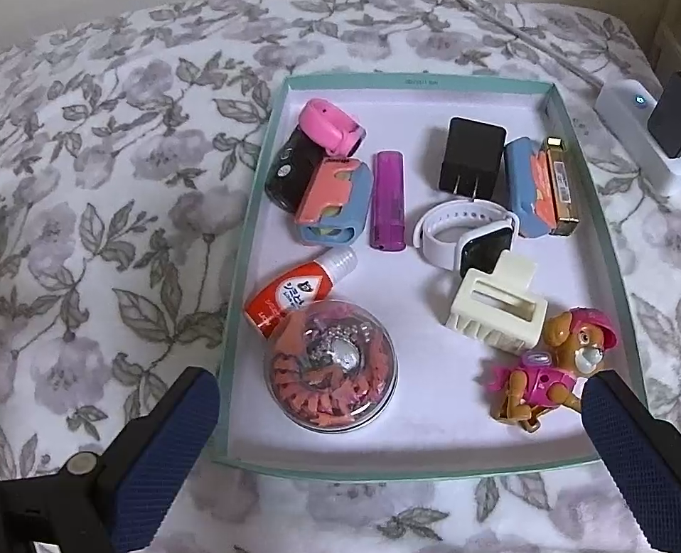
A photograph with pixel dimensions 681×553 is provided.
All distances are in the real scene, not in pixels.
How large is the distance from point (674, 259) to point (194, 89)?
447mm

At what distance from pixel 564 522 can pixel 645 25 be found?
2.037 feet

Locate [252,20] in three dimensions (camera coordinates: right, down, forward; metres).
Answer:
(-0.111, -0.292, 0.438)

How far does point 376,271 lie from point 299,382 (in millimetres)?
89

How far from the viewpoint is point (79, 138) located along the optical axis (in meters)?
0.373

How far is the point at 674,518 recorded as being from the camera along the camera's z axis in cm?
5.2

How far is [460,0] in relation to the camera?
423 mm

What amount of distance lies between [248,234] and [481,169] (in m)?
0.153

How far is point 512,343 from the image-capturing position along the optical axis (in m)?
0.224

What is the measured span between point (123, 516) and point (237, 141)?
323mm

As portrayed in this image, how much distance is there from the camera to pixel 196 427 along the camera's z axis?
97mm

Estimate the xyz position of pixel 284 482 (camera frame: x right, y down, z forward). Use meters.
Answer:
(-0.033, 0.112, 0.219)

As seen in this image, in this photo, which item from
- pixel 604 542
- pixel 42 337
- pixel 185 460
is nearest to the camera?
pixel 185 460

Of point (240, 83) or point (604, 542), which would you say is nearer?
point (604, 542)

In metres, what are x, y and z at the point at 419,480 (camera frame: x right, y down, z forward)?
(0.036, 0.100, 0.194)

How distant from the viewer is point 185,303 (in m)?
0.278

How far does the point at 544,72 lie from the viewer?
0.358 m

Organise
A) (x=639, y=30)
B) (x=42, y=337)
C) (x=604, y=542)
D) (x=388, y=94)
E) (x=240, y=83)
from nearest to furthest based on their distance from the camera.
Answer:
1. (x=604, y=542)
2. (x=42, y=337)
3. (x=388, y=94)
4. (x=240, y=83)
5. (x=639, y=30)

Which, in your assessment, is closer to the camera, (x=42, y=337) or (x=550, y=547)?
(x=550, y=547)

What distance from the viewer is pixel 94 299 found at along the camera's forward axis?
28.6cm

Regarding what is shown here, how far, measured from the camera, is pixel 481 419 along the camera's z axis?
0.224m

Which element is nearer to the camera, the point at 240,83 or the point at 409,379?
the point at 409,379

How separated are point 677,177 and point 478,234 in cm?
19.4
